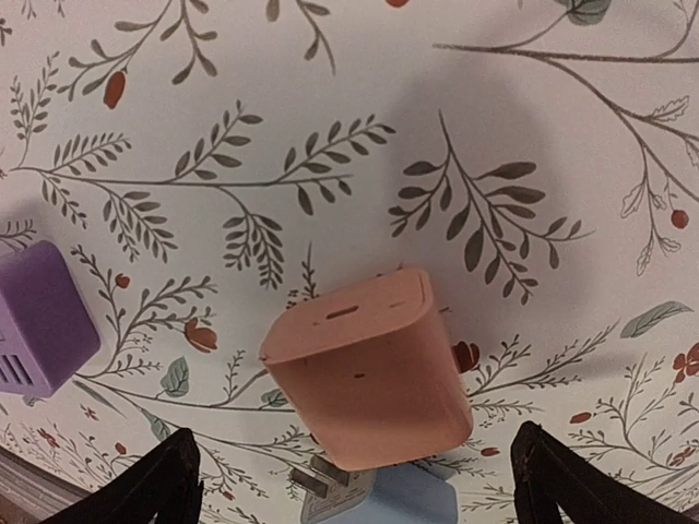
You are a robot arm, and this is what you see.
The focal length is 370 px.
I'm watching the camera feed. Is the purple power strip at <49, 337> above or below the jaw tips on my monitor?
Above

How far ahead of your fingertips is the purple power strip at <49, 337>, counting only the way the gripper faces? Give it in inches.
About 0.5 in

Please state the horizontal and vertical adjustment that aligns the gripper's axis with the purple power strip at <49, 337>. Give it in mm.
Left: 103 mm, up: 23 mm

